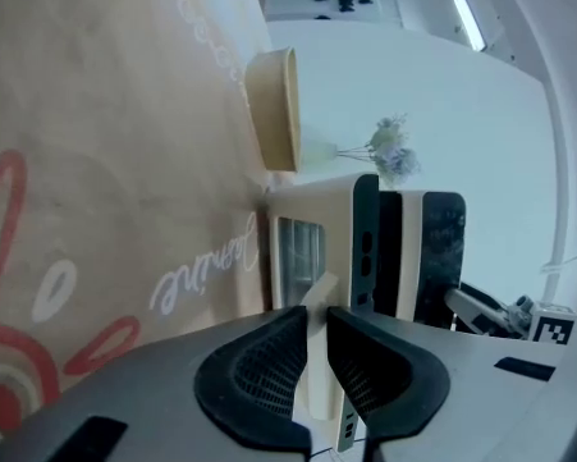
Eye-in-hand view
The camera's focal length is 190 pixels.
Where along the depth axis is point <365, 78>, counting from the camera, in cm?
Roughly 50.0 centimeters.
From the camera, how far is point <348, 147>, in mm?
Roughly 542 millimeters.
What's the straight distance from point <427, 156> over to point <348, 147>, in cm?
That's roughly 28.3 centimeters.
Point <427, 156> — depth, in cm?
51.7 centimeters.
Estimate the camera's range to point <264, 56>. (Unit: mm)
Its depth is about 160 millimeters.
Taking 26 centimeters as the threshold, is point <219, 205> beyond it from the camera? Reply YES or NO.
NO
